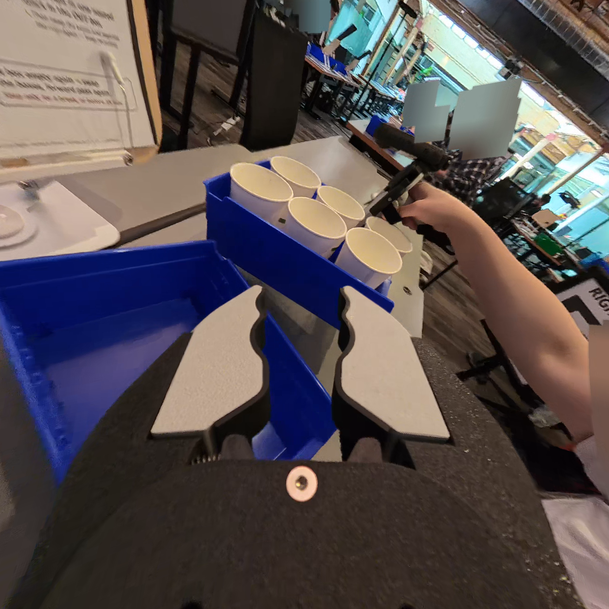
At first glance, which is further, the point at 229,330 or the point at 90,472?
the point at 229,330

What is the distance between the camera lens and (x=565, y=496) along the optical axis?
1.297ft

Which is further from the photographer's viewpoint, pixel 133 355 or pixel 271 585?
pixel 133 355

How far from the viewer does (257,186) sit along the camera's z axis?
0.375 m

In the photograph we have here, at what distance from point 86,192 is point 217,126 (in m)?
2.622

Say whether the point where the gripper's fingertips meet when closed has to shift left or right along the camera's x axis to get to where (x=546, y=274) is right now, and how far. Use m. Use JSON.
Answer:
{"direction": "right", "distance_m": 3.834}

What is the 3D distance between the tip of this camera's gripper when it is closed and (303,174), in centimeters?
36.8

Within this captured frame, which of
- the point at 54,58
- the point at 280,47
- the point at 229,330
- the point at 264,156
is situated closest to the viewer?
the point at 229,330

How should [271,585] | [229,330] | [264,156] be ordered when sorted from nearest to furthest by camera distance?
[271,585]
[229,330]
[264,156]

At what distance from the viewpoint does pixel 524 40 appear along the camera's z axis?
401.2cm

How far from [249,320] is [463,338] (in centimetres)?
275.4

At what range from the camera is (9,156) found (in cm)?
21.5

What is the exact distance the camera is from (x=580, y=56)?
3836 mm

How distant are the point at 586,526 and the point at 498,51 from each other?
7.133m

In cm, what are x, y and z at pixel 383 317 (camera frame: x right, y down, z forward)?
(3.2, 0.5, 10.5)

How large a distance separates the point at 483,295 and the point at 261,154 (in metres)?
0.868

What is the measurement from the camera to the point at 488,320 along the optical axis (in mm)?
429

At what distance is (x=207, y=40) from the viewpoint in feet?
2.288

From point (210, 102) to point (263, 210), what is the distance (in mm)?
3258

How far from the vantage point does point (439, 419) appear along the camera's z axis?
0.066 m

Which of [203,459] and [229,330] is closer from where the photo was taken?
[203,459]

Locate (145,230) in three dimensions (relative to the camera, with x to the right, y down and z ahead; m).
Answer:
(-0.265, -0.124, 0.427)

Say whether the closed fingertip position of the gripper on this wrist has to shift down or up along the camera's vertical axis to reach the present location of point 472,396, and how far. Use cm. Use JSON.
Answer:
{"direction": "down", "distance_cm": 3.4}

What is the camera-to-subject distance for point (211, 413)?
0.216 ft

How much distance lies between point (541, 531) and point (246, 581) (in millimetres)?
53

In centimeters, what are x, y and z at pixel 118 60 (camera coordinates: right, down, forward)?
(-19.4, -25.6, 26.7)

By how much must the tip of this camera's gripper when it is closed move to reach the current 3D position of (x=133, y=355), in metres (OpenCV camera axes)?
(-0.204, 0.069, 0.161)
